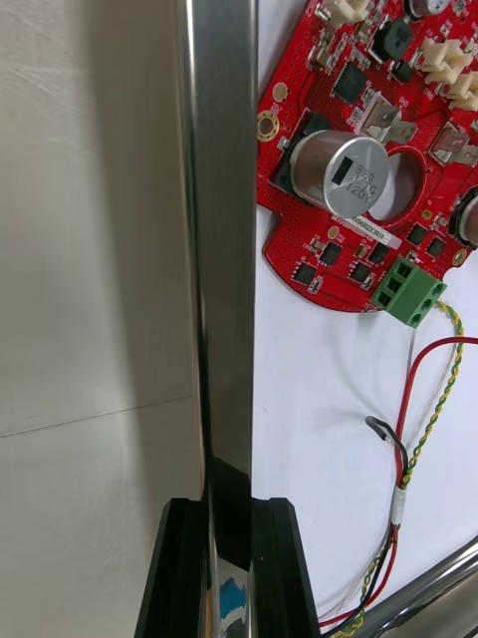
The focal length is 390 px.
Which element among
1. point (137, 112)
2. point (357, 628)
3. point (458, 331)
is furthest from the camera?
point (357, 628)

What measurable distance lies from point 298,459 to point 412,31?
0.501 ft

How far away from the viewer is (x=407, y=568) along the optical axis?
0.825 ft

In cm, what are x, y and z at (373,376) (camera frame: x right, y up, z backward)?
(6.1, -2.4, -16.6)

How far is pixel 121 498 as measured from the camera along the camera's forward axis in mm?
141

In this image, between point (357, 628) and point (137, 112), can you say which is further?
point (357, 628)

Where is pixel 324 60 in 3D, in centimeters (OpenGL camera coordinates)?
(2.5, 6.8, -10.3)

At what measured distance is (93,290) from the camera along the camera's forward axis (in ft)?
0.353

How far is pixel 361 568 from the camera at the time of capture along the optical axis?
0.230 metres

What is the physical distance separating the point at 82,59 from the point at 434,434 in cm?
21.5

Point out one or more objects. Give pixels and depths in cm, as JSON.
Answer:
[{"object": "round red circuit board", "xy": [367, 170], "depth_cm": 10.3}]

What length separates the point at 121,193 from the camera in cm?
10.1

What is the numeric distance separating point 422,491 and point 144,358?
0.188m

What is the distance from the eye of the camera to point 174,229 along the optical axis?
110mm

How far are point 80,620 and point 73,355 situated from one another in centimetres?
12.0

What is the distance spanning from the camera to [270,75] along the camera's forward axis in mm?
103

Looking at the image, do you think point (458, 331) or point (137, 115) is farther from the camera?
point (458, 331)

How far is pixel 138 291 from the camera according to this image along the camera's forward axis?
4.45 inches
